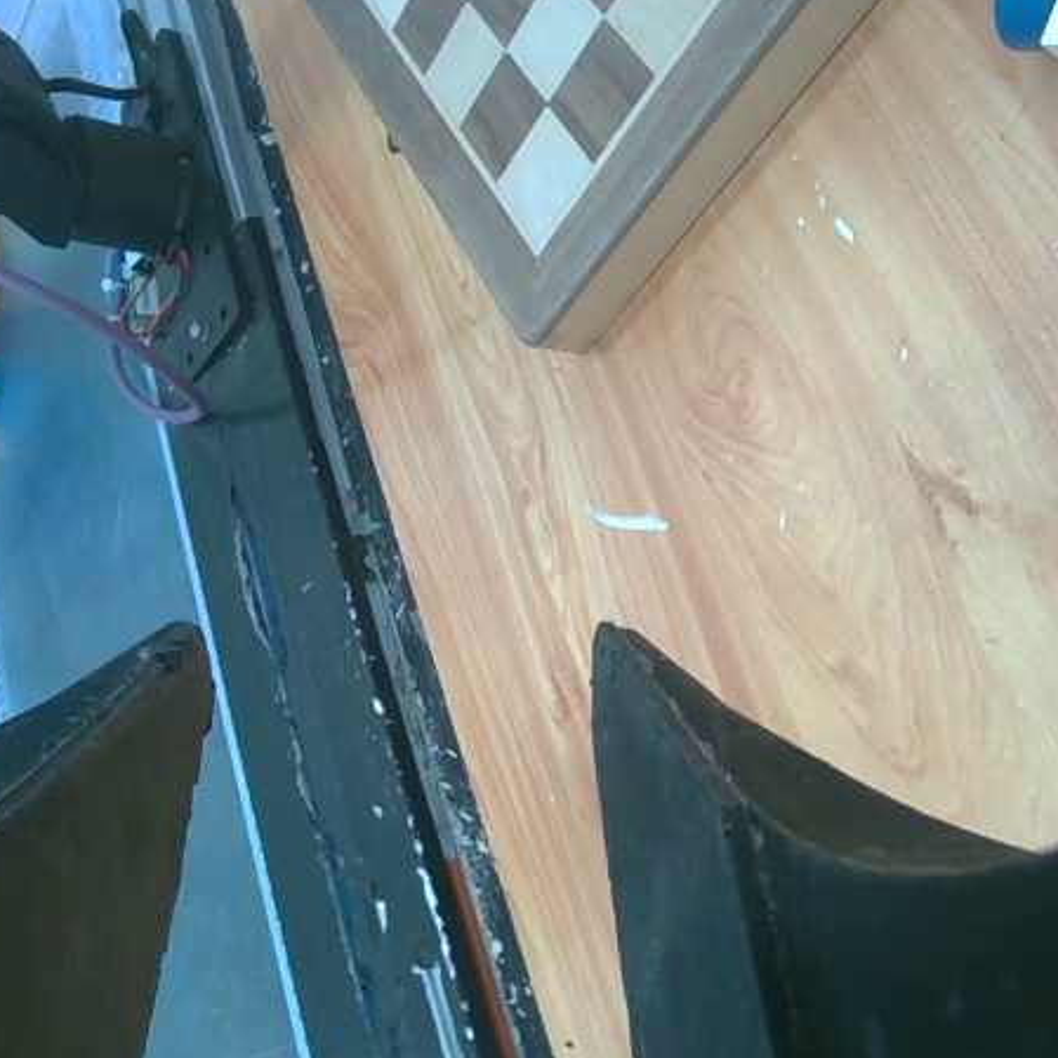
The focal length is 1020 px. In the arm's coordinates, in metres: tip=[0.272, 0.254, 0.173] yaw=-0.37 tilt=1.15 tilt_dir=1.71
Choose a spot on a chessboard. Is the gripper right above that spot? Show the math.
Chessboard: at (580, 90)
Where the gripper would land: (887, 616)
Gap right in the picture ≈ -0.076 m
Gap up in the picture ≈ 0.157 m
Picture right, in the arm's axes = (cos(yaw), sin(yaw)) = (cos(-0.37), sin(-0.37)) = (0.932, -0.362)
Picture up, in the arm's axes = (-sin(yaw), cos(yaw)) = (0.362, 0.932)
Move = gap right × picture right + gap up × picture up = -0.076 × (0.932, -0.362) + 0.157 × (0.362, 0.932) = (-0.014, 0.174) m
Goal = tip + move = (0.272, 0.254) + (-0.014, 0.174) = (0.258, 0.428) m
Distance to move = √((-0.014)² + 0.174²) = 0.175 m
Lined up (within 0.02 m)? 0.175 ≥ 0.02, so no
